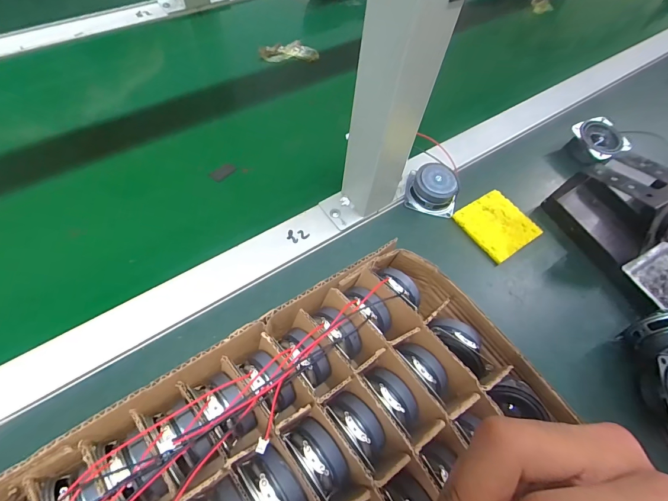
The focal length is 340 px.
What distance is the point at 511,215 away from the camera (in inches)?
13.76

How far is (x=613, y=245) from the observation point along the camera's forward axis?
0.336 meters

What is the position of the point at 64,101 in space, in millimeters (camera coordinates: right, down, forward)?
(-389, -215, 487)

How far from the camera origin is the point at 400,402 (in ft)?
0.729

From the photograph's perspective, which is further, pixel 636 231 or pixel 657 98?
pixel 657 98

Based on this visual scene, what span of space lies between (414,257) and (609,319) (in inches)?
7.67

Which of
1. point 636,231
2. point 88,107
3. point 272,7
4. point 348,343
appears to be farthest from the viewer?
point 272,7

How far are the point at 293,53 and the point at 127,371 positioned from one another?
43.8cm

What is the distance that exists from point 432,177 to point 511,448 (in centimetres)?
26.1

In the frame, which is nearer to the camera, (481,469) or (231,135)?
(481,469)

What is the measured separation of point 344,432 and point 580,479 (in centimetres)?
11.8

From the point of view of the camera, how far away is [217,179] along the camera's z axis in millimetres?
355

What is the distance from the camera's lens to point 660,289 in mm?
317

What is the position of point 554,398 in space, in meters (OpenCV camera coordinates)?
(0.149, 0.100, 0.228)

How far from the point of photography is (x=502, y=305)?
1.071 ft

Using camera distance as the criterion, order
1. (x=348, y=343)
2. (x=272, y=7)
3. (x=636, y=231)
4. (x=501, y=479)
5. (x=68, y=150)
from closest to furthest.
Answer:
(x=501, y=479), (x=348, y=343), (x=636, y=231), (x=68, y=150), (x=272, y=7)

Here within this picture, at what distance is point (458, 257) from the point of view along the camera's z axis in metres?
0.340

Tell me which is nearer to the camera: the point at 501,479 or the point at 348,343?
the point at 501,479

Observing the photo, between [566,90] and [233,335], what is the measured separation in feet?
1.796

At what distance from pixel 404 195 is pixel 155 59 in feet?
1.499

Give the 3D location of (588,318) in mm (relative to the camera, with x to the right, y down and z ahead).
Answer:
(230, 62, 305)

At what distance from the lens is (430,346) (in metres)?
0.238

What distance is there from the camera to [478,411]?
22.3 cm
